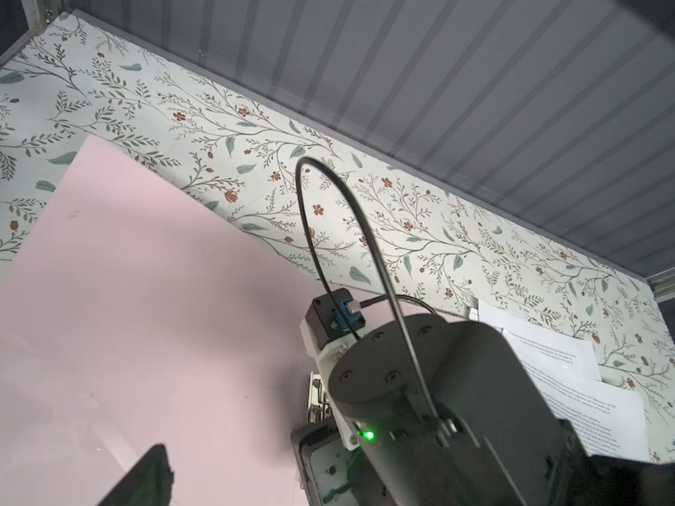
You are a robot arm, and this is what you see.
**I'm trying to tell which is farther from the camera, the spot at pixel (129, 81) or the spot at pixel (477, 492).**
the spot at pixel (129, 81)

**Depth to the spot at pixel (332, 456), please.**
21.4 centimetres

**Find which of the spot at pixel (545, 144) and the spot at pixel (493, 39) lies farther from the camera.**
the spot at pixel (545, 144)

